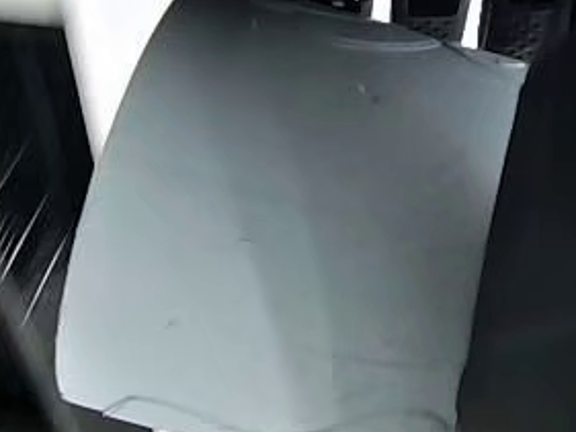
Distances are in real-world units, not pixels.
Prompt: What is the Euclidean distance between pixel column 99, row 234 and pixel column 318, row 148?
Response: distance from pixel column 99, row 234 to pixel column 318, row 148 is roughly 1.2 inches

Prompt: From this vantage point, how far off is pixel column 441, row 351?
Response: Relative to the camera, pixel column 441, row 351 sits at a depth of 2.9 inches.

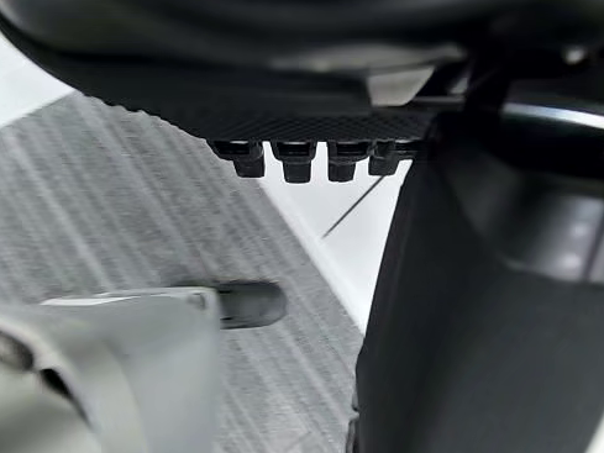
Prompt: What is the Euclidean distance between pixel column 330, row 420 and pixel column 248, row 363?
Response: distance from pixel column 330, row 420 to pixel column 248, row 363 is roughly 6.2 inches

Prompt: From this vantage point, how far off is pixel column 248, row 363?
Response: Relative to the camera, pixel column 248, row 363 sits at a depth of 22.6 inches.

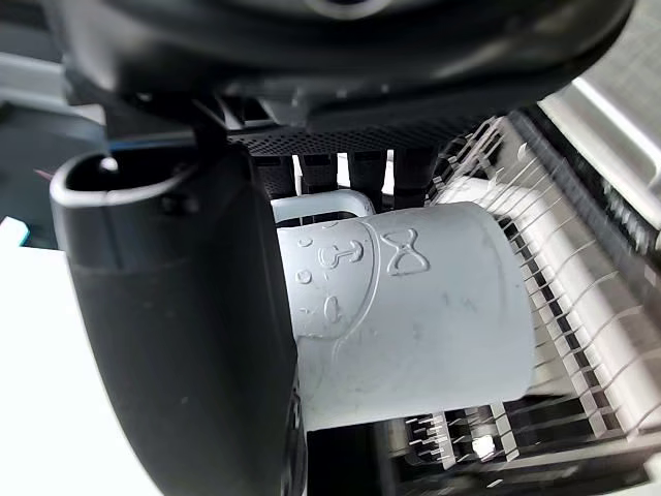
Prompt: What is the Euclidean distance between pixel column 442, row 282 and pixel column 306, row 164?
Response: distance from pixel column 442, row 282 to pixel column 306, row 164 is roughly 2.8 inches

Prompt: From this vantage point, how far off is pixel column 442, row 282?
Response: Relative to the camera, pixel column 442, row 282 sits at a depth of 3.5 inches.

